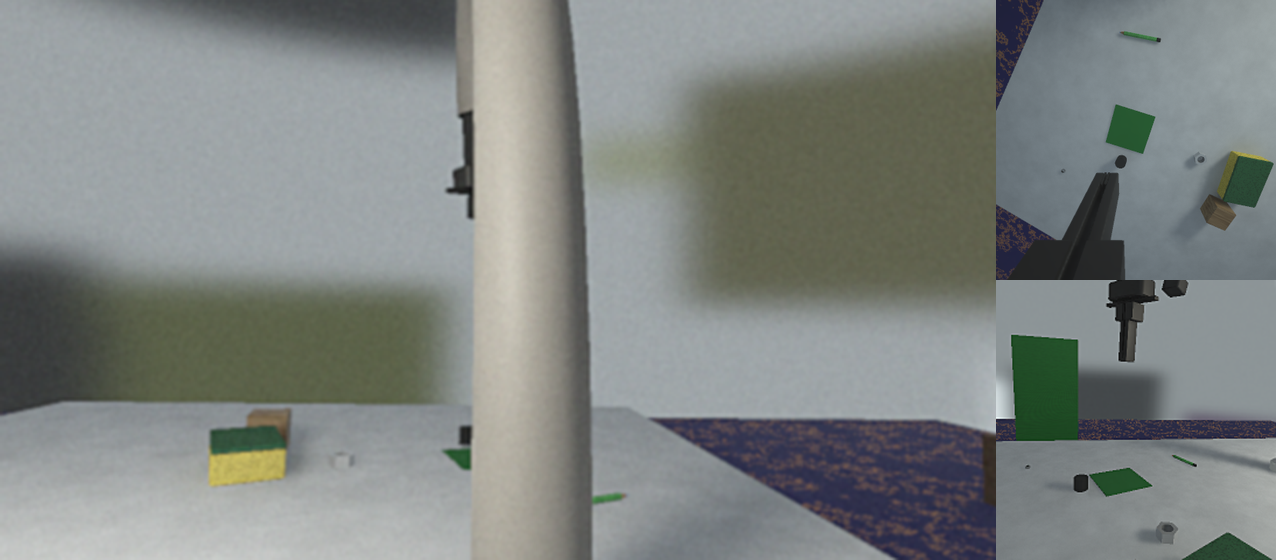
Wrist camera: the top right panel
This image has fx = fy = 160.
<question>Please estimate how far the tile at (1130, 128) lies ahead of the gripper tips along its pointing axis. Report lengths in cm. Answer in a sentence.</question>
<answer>The tile at (1130, 128) lies ahead of the gripper tips, along the gripper axis, by 23.2 cm.</answer>
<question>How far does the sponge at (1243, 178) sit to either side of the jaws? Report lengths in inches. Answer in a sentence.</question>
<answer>The off-center distance of the sponge at (1243, 178) from the gripper centerline is 10.2 in to the right.</answer>
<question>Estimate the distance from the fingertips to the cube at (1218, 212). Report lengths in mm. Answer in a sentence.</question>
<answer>The Euclidean distance from the gripper fingertips to the cube at (1218, 212) is 325 mm.</answer>
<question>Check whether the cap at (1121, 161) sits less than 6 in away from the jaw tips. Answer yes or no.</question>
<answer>No.</answer>
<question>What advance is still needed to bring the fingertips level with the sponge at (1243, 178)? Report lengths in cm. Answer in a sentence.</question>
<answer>Moving straight along its axis, the tool tip reaches the level of the sponge at (1243, 178) after 17.9 cm.</answer>
